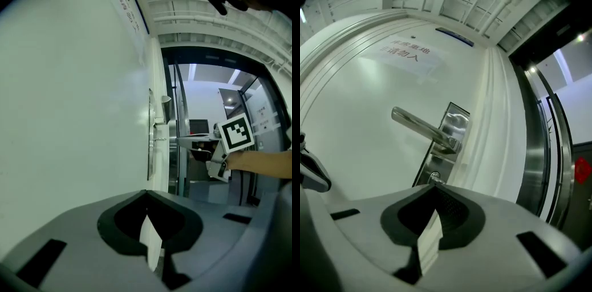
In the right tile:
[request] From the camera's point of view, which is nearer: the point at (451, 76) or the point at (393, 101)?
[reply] point at (393, 101)
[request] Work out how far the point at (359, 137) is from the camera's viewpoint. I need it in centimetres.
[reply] 14.0
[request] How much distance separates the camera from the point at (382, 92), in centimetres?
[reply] 16.6
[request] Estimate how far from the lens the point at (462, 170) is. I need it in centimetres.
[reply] 19.5
